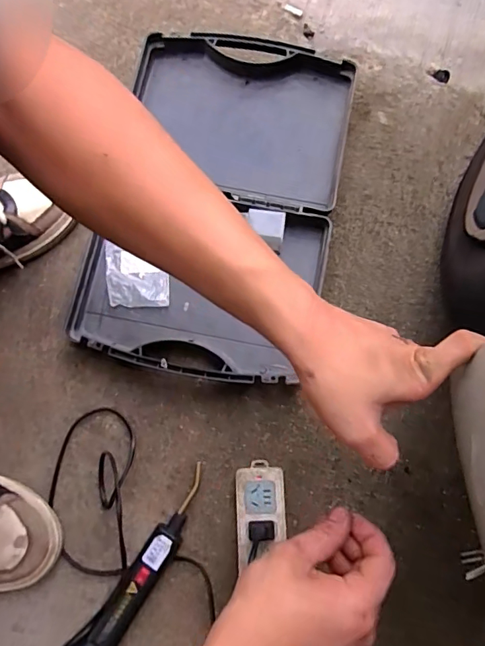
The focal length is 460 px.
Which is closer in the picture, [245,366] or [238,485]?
[238,485]

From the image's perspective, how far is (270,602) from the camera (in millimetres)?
272

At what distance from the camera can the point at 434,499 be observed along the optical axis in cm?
54.8

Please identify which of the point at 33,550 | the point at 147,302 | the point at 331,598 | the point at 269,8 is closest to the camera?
the point at 331,598

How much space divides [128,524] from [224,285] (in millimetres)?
391

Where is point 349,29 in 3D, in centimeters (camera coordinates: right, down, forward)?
(16.6, -45.5, 71.4)

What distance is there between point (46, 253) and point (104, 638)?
18.06 inches

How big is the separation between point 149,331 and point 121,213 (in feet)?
1.074

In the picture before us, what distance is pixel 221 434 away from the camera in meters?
0.560

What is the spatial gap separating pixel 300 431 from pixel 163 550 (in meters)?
0.204

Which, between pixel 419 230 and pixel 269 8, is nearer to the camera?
pixel 419 230

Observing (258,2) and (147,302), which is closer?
(147,302)

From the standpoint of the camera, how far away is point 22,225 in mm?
564

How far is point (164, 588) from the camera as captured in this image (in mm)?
527

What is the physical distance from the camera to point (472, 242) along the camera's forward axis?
1.492 ft

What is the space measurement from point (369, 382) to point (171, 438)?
0.344 metres

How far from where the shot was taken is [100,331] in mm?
583

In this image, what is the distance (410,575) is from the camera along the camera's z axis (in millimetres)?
531

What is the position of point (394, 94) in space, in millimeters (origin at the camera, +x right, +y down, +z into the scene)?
(219, -328, 662)

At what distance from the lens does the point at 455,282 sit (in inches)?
17.80

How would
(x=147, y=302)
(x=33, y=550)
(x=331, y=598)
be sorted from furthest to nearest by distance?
1. (x=147, y=302)
2. (x=33, y=550)
3. (x=331, y=598)

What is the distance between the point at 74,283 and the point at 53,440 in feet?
0.661

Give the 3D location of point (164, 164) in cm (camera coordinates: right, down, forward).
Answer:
(-4.4, -8.9, 25.8)
